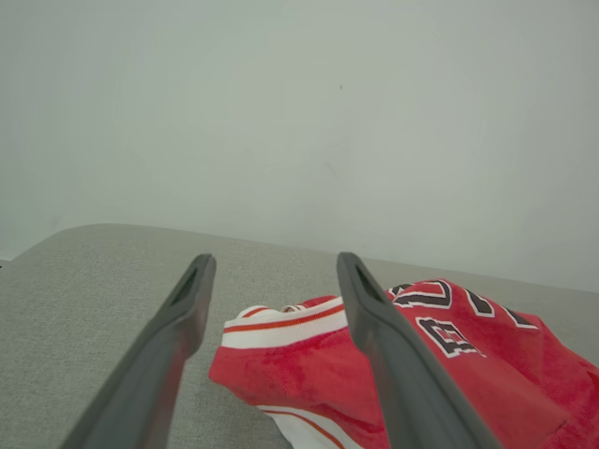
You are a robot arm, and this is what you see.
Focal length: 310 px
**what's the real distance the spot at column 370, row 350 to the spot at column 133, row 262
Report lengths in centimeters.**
Around 31.8 cm, point to point.

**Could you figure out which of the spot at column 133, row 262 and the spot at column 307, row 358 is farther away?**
The spot at column 133, row 262 is farther.

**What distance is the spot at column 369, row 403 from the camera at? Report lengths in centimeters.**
15.4 cm, roughly.

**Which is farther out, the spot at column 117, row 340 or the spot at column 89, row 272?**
The spot at column 89, row 272 is farther.

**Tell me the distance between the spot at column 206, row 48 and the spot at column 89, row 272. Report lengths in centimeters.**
Approximately 44.1 cm.

